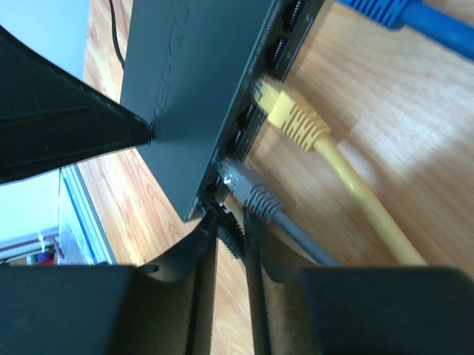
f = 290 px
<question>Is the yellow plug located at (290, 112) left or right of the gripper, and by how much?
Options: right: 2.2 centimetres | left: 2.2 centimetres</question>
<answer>right: 2.2 centimetres</answer>
